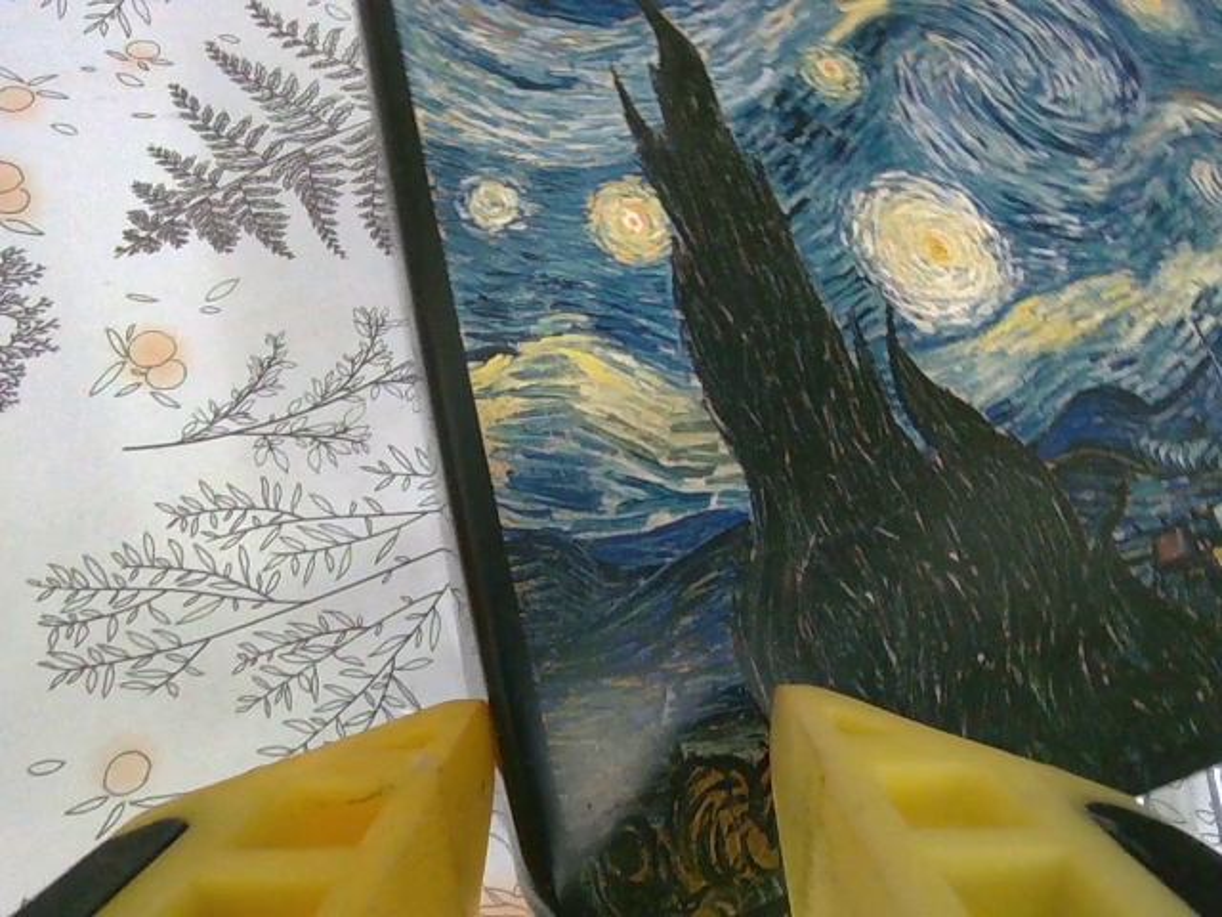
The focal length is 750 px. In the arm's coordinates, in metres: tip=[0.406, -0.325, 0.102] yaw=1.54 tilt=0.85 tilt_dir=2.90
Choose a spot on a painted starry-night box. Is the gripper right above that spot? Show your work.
Painted starry-night box: at (821, 300)
Going straight down, the gripper lands at: (628, 732)
Offset right in the picture ≈ 0.029 m
Offset up in the picture ≈ 0.063 m
Picture right, in the arm's axes = (cos(yaw), sin(yaw)) = (cos(1.54), sin(1.54)) = (0.031, 1.000)
Picture up, in the arm's axes = (-sin(yaw), cos(yaw)) = (-1.000, 0.031)
Move = offset right × picture right + offset up × picture up = 0.029 × (0.031, 1.000) + 0.063 × (-1.000, 0.031) = (-0.062, 0.031) m
Target = tip + move = (0.406, -0.325) + (-0.062, 0.031) = (0.344, -0.294) m
Distance to move = √((-0.062)² + 0.031²) = 0.069 m
Lined up (within 0.02 m)? 0.069 ≥ 0.02, so no
